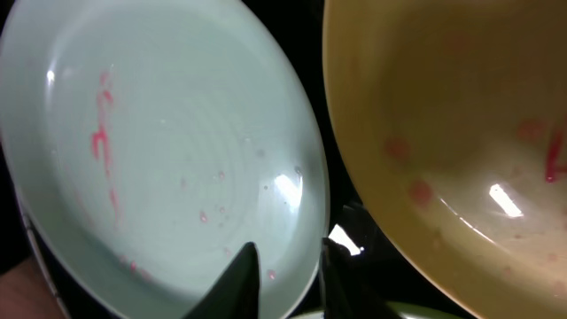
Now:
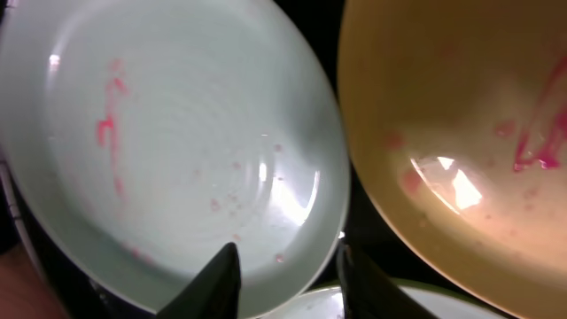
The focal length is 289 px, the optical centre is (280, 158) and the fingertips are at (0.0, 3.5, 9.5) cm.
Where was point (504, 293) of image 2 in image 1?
out of view
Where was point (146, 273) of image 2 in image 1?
[142, 288]
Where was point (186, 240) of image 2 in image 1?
[178, 254]
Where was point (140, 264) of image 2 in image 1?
[138, 280]
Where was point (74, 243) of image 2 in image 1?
[74, 255]
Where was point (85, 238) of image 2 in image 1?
[84, 251]
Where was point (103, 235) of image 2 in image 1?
[103, 248]
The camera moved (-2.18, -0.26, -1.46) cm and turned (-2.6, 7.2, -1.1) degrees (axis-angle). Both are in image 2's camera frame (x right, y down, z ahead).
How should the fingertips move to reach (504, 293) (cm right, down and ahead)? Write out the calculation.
Same point in image 1: out of view, so can't triangulate
Estimated depth ≈ 11.4 cm
Right of the camera ≈ 9.0 cm
Down from the camera ≈ 5.4 cm
From the fingertips = (right, down, depth) - fingertips = (9.0, 5.4, 11.4) - (0.0, 3.5, 9.5) = (9.0, 1.9, 1.9) cm
Between the fingers? no
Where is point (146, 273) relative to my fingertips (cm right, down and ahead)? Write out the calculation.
Same point in image 1: (142, 288)
Lens distortion: small
With the camera's turn undone = (142, 288) rotated by (2.6, -7.2, 1.1) degrees = (95, 278)
Shift in x = 95 - 146 = -51 px
Pixels from centre = 95 - 280 = -185 px
Depth = (focal length × move right - pixels from centre × move ahead) / shift = (289 × (-2.18) - (-185) × (-1.46)) / (-51) = (-630.02 - 270.1) / (-51) = -900.12 / (-51) = 17.6 cm
Right of the camera ≈ -8.3 cm
Down from the camera ≈ 7.1 cm
From the fingertips = (right, down, depth) - fingertips = (-8.3, 7.1, 17.6) - (0.0, 3.5, 9.5) = (-8.3, 3.6, 8.1) cm
Between the fingers? no
